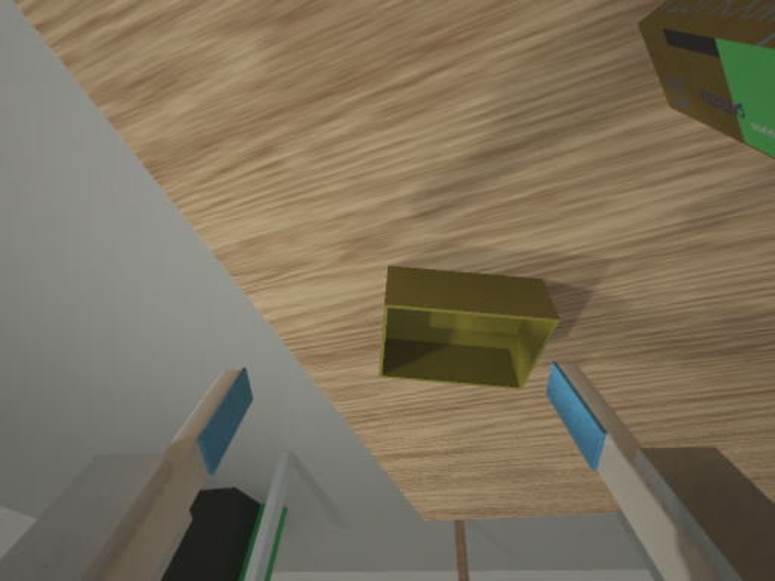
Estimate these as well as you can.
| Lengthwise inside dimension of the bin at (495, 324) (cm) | 6.7 centimetres |
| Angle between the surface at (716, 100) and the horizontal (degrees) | 90° |
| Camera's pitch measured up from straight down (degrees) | 41° |
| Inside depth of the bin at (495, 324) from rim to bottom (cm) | 2.4 centimetres |
